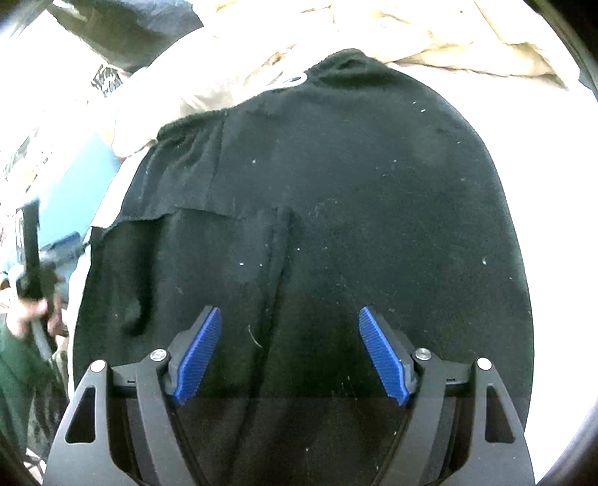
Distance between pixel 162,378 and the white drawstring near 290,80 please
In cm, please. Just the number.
32.4
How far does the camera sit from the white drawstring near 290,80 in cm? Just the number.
24.2
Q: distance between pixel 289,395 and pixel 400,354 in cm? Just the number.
7.9
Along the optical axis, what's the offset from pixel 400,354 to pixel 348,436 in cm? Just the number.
2.3
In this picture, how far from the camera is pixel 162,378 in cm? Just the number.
6.1
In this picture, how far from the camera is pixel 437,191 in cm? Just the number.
13.1
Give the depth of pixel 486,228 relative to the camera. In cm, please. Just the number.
10.9
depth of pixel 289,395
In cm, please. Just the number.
11.8
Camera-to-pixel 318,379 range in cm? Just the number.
11.8
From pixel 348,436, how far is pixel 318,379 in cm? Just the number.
4.2
